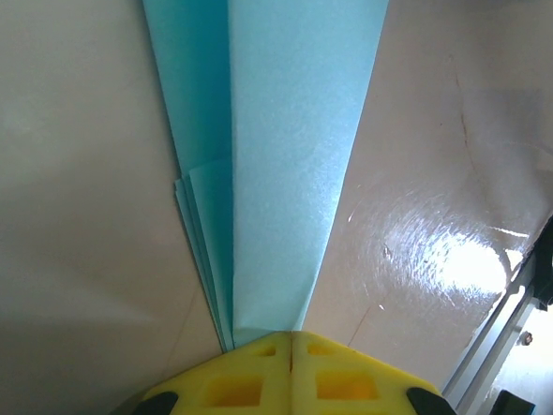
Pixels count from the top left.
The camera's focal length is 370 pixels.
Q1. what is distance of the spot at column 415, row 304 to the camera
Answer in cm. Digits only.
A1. 14.0

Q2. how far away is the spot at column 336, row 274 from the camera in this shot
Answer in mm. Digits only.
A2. 104

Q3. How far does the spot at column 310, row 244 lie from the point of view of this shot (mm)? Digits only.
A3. 93

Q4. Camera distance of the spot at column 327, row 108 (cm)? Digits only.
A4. 8.8

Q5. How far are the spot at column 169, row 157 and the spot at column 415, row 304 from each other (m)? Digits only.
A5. 0.115

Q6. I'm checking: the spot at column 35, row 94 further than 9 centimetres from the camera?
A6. no

